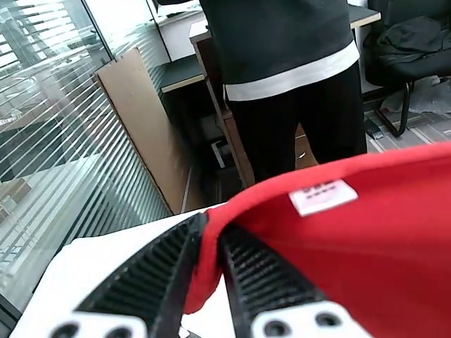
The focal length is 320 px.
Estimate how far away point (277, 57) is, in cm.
73.3
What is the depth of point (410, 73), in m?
1.641
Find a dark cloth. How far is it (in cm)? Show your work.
Position in the image: (328, 105)
Endpoints: (243, 143), (362, 107)
Size in pixels = sqrt((362 - 243)^2 + (143 - 107)^2) = 124 px
Actual size: about 33.9 cm
Depth = focal length * actual size / size in pixels = 320 * 33.9 / 124 = 87.5 cm
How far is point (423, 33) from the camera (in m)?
1.614
